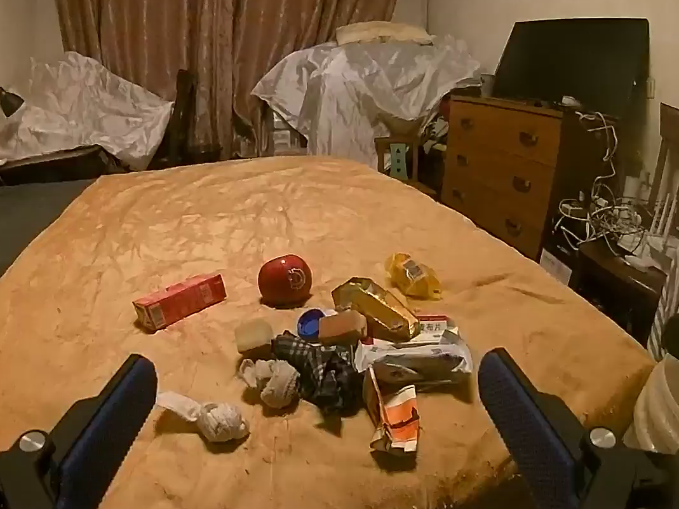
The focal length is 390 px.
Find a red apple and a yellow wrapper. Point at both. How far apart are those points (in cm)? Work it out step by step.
Red apple: at (284, 280), depth: about 53.2 cm
Yellow wrapper: at (415, 276), depth: about 56.1 cm
Difference in the image plane: about 18.8 cm
Depth difference = 56.1 - 53.2 = 2.9 cm
Straight-line distance = sqrt(difference in the image plane^2 + depth difference^2) = sqrt(18.8^2 + 2.9^2) = 19.0 cm
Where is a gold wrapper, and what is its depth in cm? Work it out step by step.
Pixel: (376, 307)
Edge pixels: (341, 284), (412, 338)
Apparent size = sqrt((412 - 341)^2 + (338 - 284)^2) = 89 px
True size: about 11.3 cm
Distance = focal length * true size / apparent size = 390 * 11.3 / 89 = 49.5 cm
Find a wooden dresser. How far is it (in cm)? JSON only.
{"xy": [500, 168], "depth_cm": 150.9}
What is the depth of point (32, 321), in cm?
47.1
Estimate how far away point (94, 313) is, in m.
0.511
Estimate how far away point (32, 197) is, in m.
1.101
